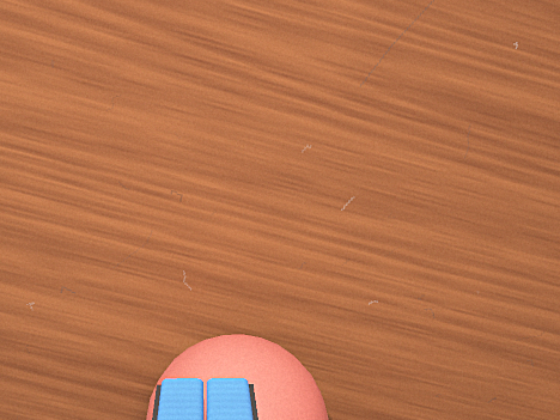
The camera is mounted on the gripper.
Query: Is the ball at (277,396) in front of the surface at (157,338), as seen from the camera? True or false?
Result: true
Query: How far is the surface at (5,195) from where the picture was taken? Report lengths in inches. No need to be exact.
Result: About 8 in.
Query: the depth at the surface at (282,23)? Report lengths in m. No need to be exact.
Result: It's 0.20 m away.
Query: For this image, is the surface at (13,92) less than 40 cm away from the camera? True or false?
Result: true
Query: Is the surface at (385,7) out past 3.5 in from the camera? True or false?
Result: true
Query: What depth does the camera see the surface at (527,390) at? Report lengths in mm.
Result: Roughly 245 mm.
